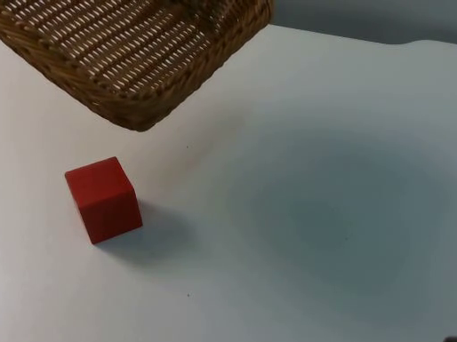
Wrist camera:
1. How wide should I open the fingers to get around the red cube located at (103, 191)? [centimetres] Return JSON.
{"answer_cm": 4.8}
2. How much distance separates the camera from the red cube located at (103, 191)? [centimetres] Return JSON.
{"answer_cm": 46.7}
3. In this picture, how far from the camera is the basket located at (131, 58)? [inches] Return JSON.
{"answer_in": 18.6}
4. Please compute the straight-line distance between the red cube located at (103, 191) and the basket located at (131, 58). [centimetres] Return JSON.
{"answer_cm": 11.8}
